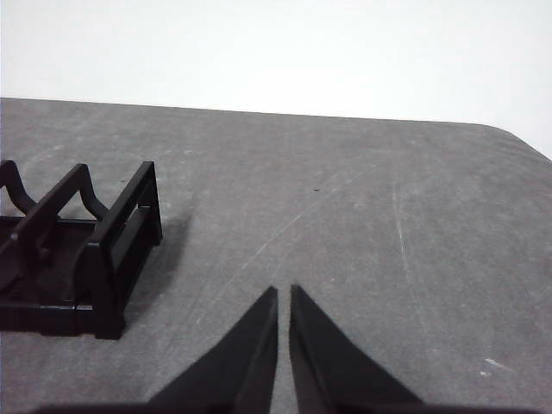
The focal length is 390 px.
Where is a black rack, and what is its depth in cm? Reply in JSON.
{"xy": [60, 297], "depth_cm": 25.8}
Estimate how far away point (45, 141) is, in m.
0.533
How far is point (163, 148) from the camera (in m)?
0.537
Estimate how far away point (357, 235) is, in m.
0.387
